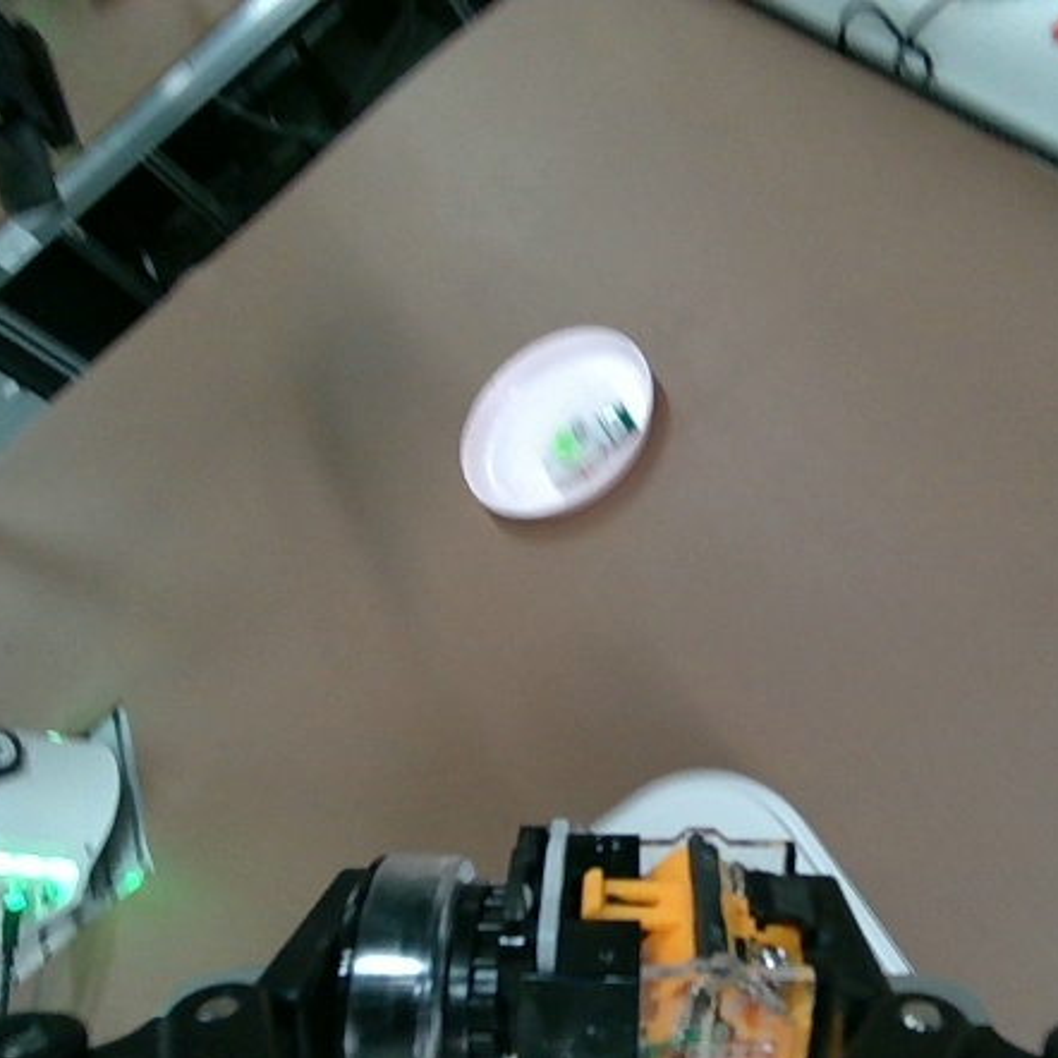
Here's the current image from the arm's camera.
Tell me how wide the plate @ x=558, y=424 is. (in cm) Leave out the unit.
18.5

